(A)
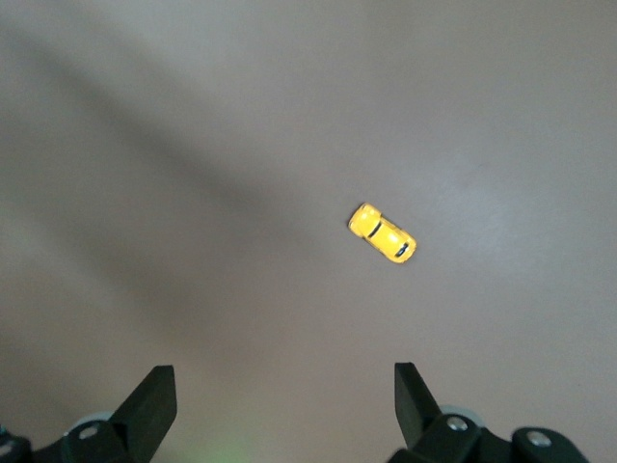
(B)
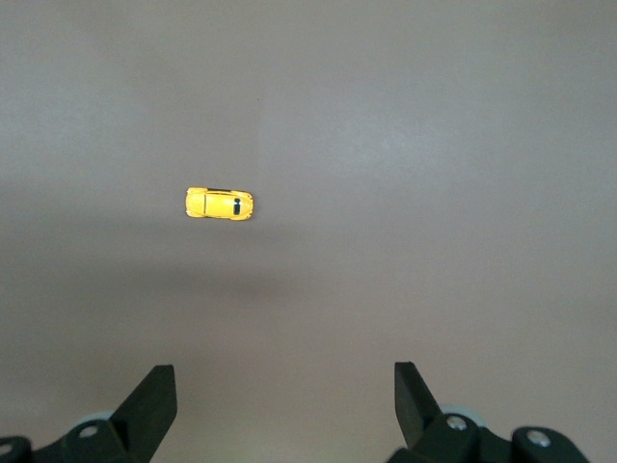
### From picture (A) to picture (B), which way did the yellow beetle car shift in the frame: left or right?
Left.

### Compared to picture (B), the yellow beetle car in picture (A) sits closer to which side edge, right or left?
Right.

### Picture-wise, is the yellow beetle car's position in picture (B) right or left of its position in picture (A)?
Left.

